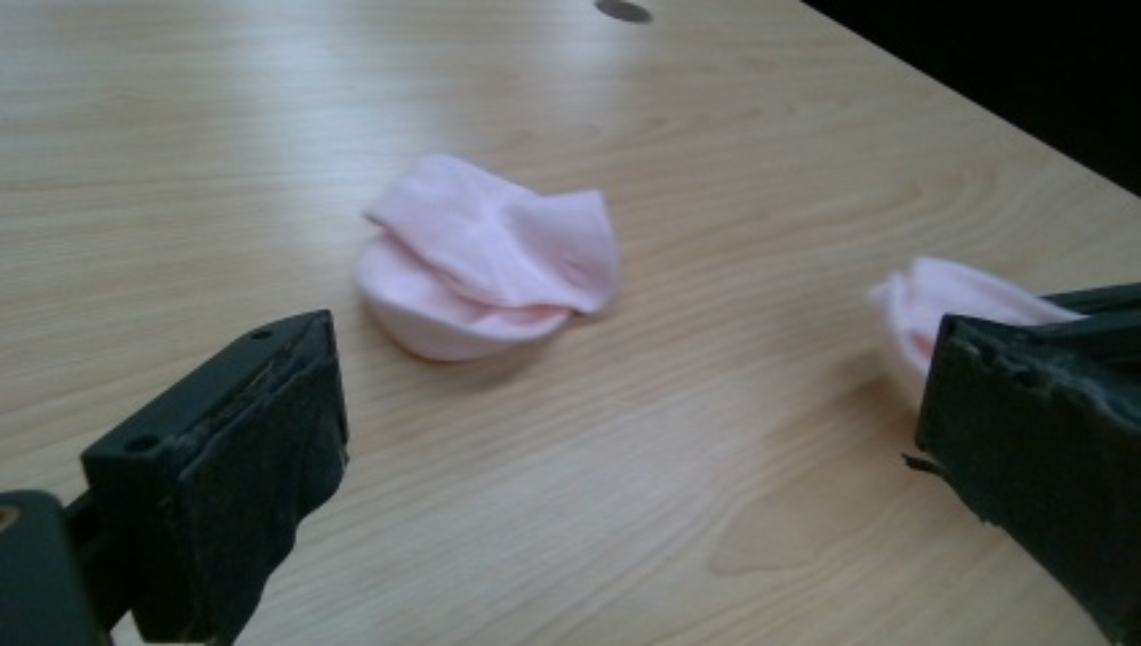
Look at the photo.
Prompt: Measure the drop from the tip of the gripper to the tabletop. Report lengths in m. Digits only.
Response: 0.077

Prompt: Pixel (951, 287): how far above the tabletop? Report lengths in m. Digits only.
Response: 0.050

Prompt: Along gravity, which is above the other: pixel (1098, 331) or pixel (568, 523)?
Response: pixel (1098, 331)

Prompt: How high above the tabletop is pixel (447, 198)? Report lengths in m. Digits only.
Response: 0.017

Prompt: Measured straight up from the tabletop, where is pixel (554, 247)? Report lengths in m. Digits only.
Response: 0.016

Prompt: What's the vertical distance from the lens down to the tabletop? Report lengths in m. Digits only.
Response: 0.155

